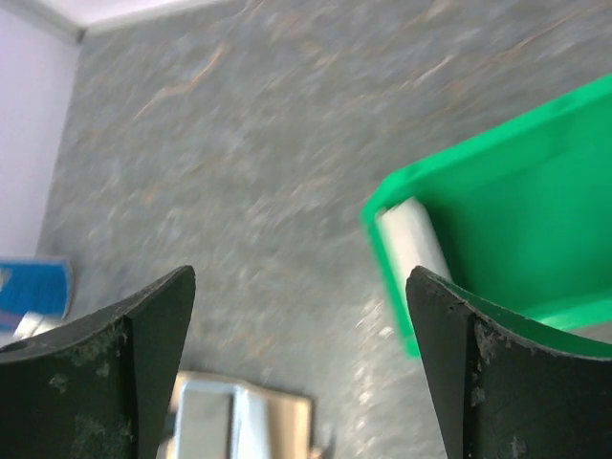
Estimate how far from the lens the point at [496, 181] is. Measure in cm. Around 28.2 centimeters.
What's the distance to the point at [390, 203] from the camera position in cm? Around 27.5 centimeters.
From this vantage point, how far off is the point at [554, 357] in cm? Around 6.3 centimeters.
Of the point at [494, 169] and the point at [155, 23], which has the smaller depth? The point at [494, 169].
